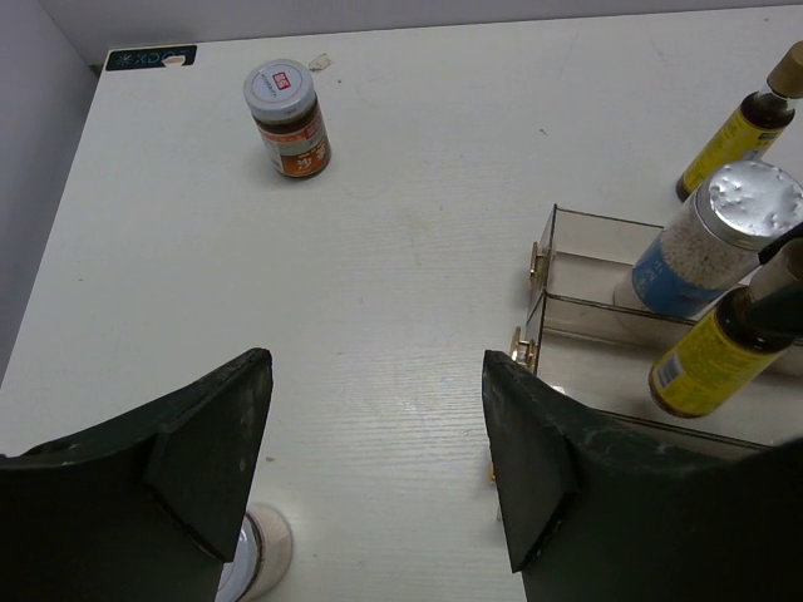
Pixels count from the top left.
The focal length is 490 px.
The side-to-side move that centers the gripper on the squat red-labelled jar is 9.3 centimetres to the left.
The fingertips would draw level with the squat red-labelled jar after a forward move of 32.7 centimetres.
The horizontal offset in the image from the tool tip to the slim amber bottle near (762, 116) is 27.8 centimetres to the right.
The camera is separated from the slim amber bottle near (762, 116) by 36.1 centimetres.
